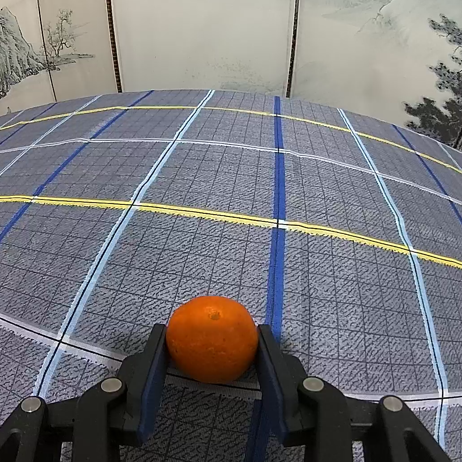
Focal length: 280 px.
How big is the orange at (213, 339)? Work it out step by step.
True span: about 3.5 cm
Edge pixels: (166, 339), (257, 339)
Apparent span = 257 - 166 = 91 px
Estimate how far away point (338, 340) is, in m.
0.12
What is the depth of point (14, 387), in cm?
10.5
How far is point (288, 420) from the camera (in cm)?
6.4
